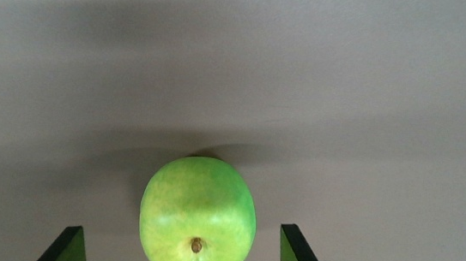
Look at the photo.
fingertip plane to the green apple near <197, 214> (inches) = 1.7
